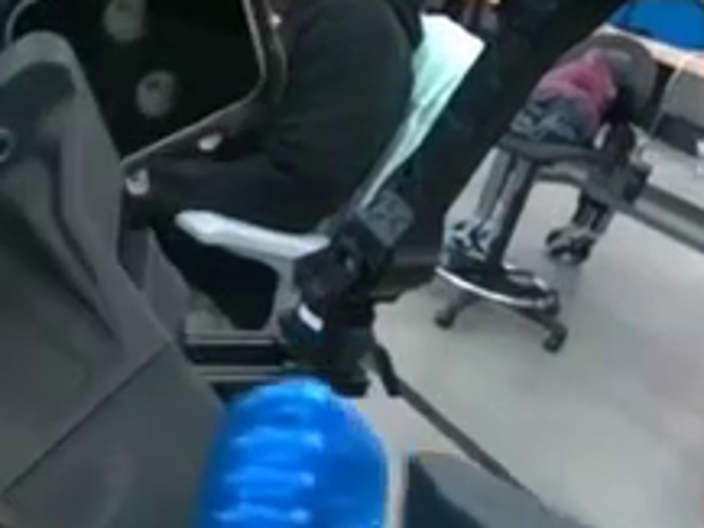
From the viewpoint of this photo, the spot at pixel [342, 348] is 889 mm away.
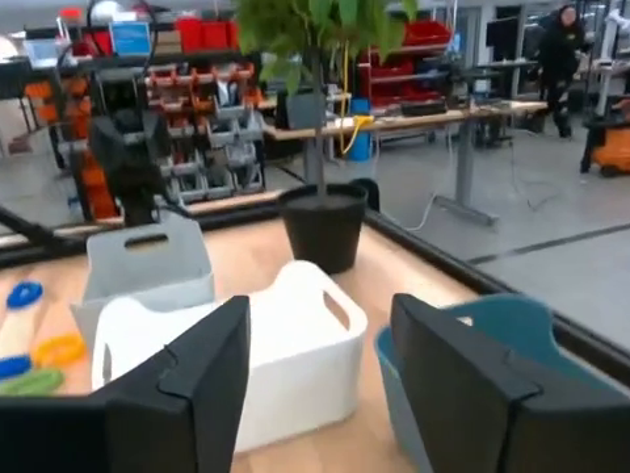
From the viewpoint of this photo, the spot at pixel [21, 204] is 3218 mm away.
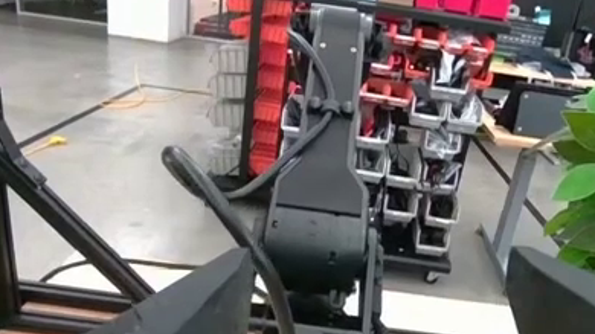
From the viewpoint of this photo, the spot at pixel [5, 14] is 5831 mm away.
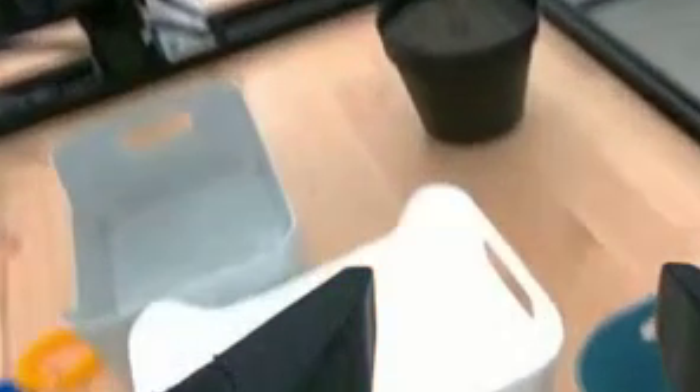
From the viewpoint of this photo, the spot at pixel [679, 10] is 2128 mm away.
